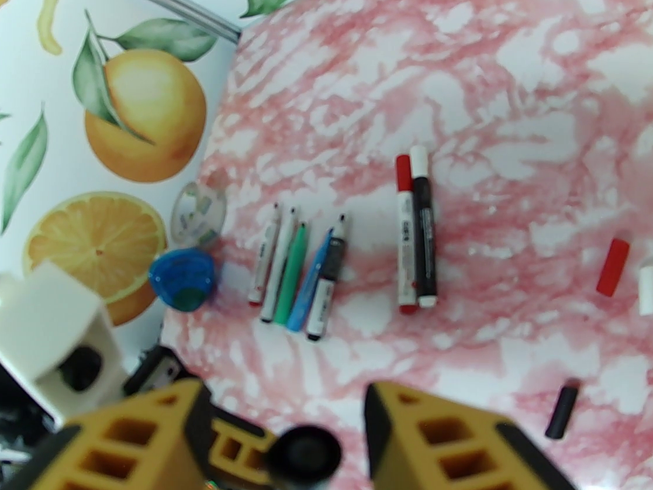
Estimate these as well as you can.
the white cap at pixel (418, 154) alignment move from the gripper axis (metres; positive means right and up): 0.117, -0.025
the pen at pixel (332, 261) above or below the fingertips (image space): above
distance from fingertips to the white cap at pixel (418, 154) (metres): 0.295
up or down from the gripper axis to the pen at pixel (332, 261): down
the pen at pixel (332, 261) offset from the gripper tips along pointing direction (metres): 0.263
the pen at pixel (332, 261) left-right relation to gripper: right
